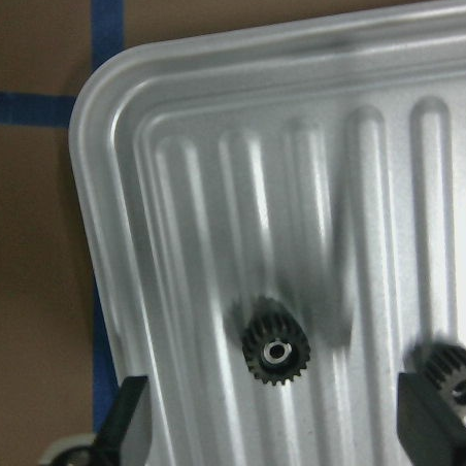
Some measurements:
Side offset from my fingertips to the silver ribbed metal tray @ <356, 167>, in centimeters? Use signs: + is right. 3
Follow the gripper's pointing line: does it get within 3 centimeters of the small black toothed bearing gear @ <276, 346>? yes
